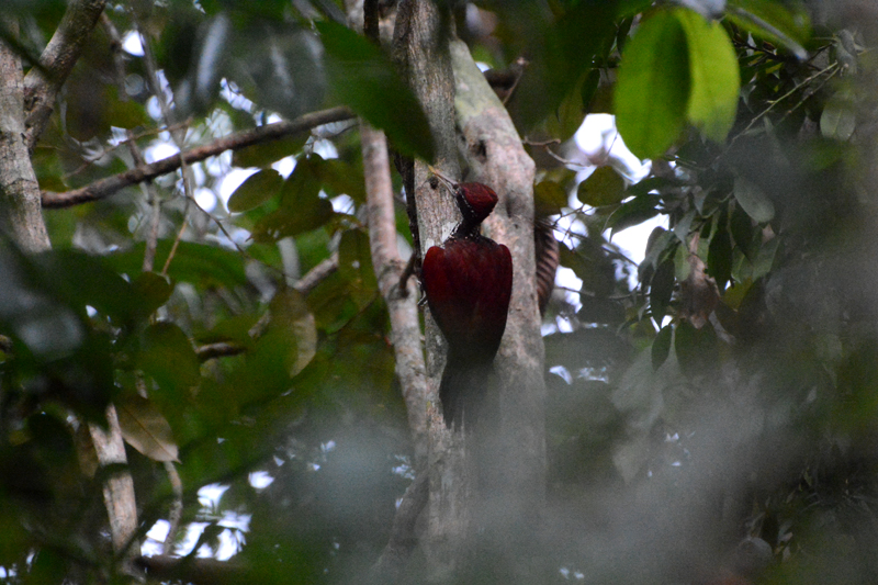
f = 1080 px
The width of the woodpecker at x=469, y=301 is 10 cm.
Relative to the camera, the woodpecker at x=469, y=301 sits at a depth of 129 cm.
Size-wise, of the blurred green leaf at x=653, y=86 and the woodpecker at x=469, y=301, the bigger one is the woodpecker.
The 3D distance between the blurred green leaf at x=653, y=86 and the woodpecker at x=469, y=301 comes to 62 cm.
